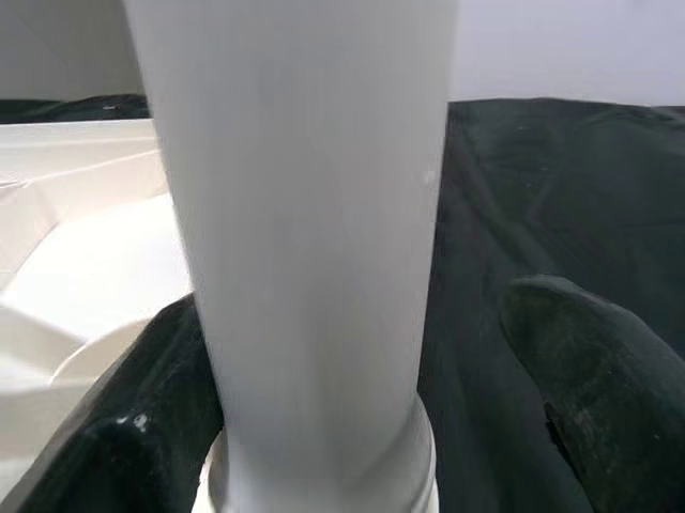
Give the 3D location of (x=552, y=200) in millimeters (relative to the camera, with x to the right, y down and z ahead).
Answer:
(135, -33, 277)

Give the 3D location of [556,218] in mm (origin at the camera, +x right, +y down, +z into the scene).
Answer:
(126, -20, 255)

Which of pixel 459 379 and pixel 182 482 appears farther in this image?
pixel 459 379

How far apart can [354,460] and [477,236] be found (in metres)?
0.187

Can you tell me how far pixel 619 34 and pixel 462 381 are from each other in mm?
439

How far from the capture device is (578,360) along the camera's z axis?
0.071 metres

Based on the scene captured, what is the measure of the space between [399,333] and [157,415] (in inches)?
1.42

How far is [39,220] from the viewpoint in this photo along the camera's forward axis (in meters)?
0.236

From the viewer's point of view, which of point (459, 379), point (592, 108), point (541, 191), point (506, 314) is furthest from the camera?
point (592, 108)

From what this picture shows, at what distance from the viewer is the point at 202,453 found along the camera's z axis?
0.071 m

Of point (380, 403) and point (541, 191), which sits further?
point (541, 191)

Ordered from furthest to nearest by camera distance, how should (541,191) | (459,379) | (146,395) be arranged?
(541,191) → (459,379) → (146,395)

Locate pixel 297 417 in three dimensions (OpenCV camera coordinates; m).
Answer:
(-0.007, 0.024, 0.063)

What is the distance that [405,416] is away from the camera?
0.241 feet

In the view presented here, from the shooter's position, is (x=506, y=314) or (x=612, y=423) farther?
(x=506, y=314)

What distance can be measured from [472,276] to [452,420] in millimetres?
86

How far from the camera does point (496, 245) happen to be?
0.230 metres

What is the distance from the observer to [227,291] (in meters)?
0.058

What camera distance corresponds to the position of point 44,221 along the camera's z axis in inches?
9.37

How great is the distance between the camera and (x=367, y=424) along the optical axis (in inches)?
2.68

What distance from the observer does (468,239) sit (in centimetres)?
23.6

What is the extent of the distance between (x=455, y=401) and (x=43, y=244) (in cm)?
22.5
